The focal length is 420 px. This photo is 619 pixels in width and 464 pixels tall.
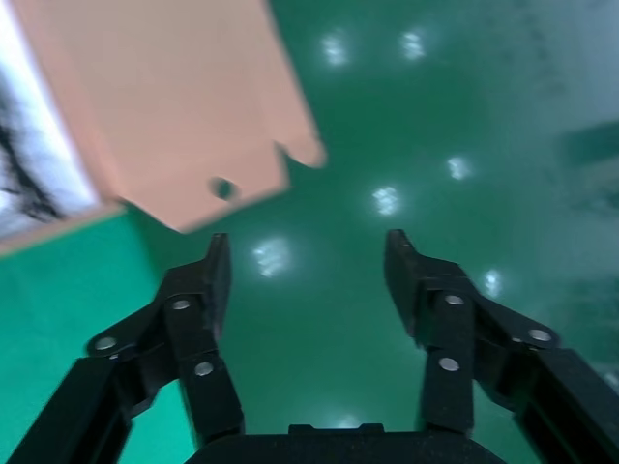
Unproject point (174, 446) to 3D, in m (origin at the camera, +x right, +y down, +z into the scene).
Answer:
(-0.129, 0.205, 0.392)

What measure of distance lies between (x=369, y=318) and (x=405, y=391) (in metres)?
0.132

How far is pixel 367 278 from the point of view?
0.611 m

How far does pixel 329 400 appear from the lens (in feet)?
1.758

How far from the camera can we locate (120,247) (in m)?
0.391

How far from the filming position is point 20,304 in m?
0.329

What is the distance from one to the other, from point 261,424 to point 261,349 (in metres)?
0.081

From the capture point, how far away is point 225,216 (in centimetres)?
46.5

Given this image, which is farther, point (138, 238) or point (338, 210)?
point (338, 210)

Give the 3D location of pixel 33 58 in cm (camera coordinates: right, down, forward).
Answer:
(-24.4, -15.3, 35.6)

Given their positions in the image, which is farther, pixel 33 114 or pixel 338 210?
pixel 338 210

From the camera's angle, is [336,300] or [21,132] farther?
[336,300]

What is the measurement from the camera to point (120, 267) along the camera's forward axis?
388mm

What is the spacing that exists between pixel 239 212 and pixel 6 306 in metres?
0.241

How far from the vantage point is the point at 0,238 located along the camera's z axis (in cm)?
32.0

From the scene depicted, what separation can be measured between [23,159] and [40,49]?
100 mm

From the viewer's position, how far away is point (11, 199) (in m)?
0.329

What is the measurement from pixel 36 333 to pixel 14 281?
0.151ft

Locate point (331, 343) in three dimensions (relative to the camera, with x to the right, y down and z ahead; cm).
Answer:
(2.7, 14.6, 55.1)

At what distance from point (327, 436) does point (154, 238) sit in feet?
1.238

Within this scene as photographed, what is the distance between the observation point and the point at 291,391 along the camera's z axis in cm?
49.7
